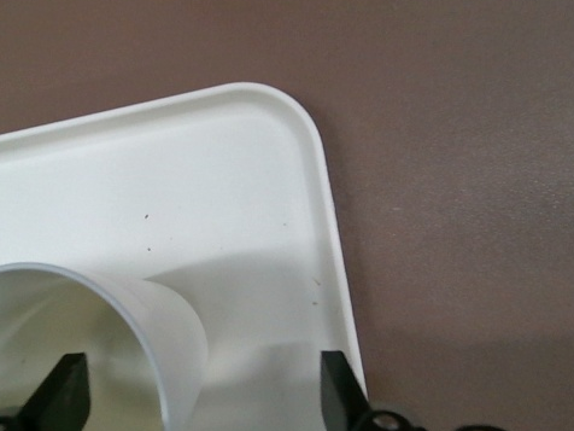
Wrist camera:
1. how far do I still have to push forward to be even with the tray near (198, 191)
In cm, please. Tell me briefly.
Around 4.2 cm forward.
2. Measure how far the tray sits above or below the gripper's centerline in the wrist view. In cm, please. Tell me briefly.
Looks like 5.7 cm up.
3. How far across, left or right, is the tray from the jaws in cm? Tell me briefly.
About 0.4 cm left.
